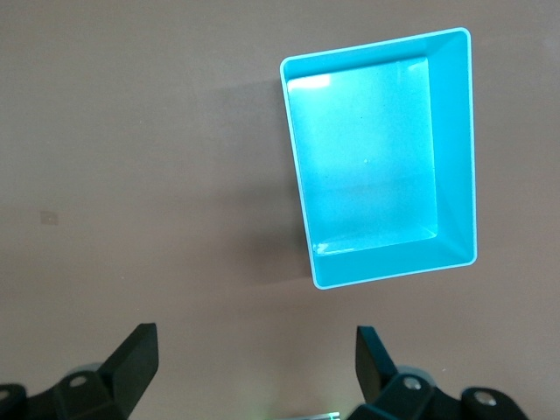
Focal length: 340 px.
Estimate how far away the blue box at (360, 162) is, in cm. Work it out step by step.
Actual span ≈ 25.3 cm
Opposite edges: (297, 173), (473, 145)
Span in pixels = √((473 − 297)² + (173 − 145)²) = 178 px
Distance from the camera = focal length × actual span ÷ span in pixels = 340 × 25.3 ÷ 178 = 48.3 cm
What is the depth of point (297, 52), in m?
0.509
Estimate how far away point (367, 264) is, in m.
0.529
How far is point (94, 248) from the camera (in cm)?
57.3
